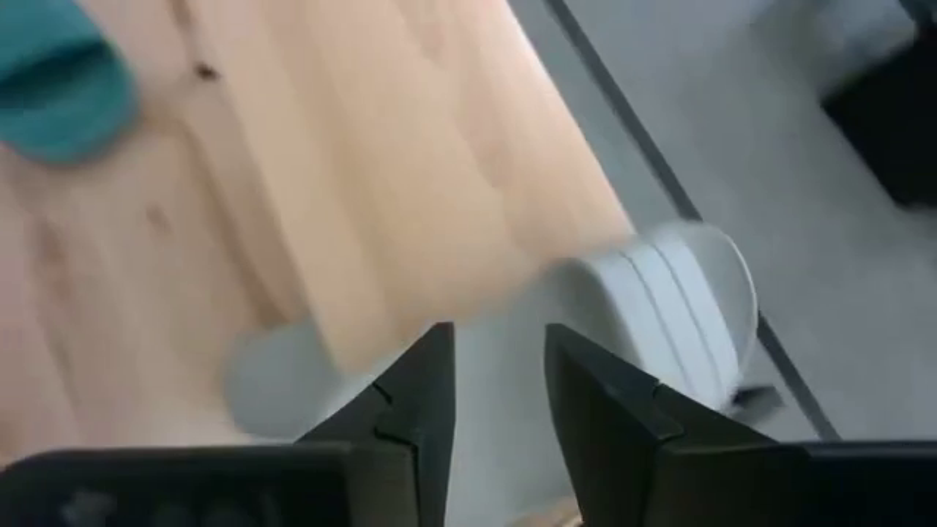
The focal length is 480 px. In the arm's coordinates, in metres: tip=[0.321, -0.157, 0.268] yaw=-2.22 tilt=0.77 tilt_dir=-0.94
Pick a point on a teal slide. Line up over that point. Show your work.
Teal slide: at (66, 81)
Spot straight below the gripper: (382, 415)
Error right in the image ≈ -0.252 m
Error up in the image ≈ 0.229 m
Image right, in the arm's axes = (cos(yaw), sin(yaw)) = (cos(-2.22), sin(-2.22)) = (-0.605, -0.797)
Image up, in the arm's axes = (-sin(yaw), cos(yaw)) = (0.797, -0.605)
Move = error right × image right + error up × image up = -0.252 × (-0.605, -0.797) + 0.229 × (0.797, -0.605) = (0.335, 0.062) m
Target = tip + move = (0.321, -0.157) + (0.335, 0.062) = (0.656, -0.095) m
Distance to move = √(0.335² + 0.062²) = 0.341 m
Lined up to begin with (within 0.02 m)? 0.341 ≥ 0.02, so no
